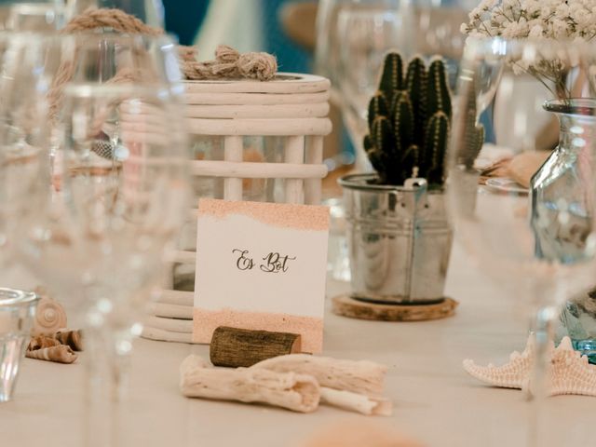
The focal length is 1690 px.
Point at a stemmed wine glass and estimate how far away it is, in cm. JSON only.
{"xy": [111, 195], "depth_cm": 83.0}
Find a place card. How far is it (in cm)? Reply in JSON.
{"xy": [260, 269], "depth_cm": 109.1}
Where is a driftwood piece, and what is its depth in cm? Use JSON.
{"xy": [249, 386], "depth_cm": 98.7}
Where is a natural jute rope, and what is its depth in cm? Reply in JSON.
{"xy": [187, 56], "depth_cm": 119.5}
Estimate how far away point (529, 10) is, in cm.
104.9
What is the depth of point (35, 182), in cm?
86.9
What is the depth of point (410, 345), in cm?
114.7
